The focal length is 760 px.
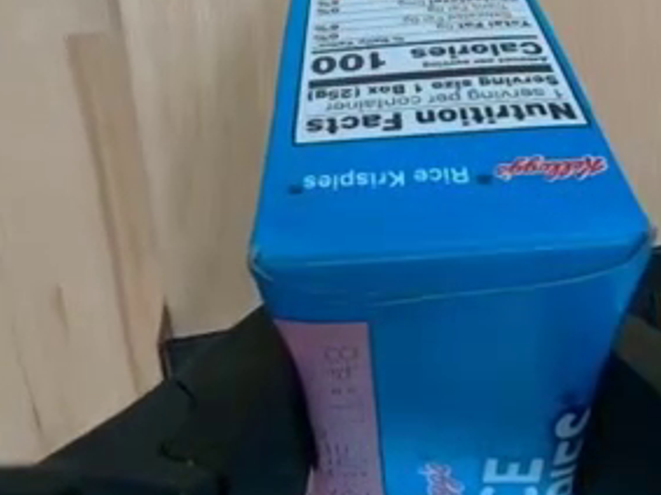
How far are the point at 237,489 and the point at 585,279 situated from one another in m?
0.037

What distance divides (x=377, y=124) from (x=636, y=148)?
142 mm

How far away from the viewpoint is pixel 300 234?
2.84 inches

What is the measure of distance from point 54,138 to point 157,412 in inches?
10.87

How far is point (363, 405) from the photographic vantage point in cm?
8.0

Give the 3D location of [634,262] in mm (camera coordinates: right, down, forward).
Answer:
(28, 1, 70)

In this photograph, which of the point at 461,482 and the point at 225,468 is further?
the point at 461,482

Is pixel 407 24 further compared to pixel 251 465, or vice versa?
pixel 407 24

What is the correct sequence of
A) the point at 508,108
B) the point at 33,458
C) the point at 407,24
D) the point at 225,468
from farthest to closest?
the point at 33,458, the point at 407,24, the point at 508,108, the point at 225,468

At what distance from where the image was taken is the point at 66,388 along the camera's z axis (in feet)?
1.097

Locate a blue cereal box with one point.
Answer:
(447, 265)

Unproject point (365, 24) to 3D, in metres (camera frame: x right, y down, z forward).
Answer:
(0.005, -0.032, 0.106)

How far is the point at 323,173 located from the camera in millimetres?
78

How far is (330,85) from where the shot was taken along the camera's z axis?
93mm

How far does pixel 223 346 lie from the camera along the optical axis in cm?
8.4

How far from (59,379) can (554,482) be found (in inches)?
11.26

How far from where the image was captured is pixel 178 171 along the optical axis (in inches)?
8.06

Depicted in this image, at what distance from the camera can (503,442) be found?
8.2 centimetres
